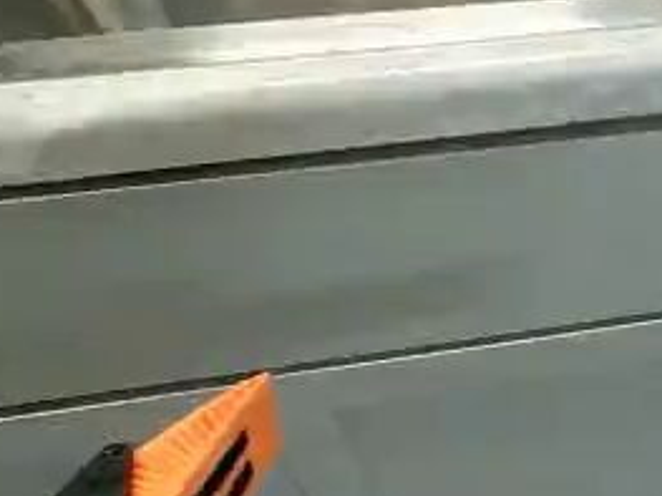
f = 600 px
camera proximity pixel column 587, row 16 vs pixel column 280, row 217: pixel column 587, row 16
measured depth of pixel column 280, row 288: 0.36 m
closer to viewer pixel column 325, row 101 vs pixel column 398, row 217: pixel column 325, row 101
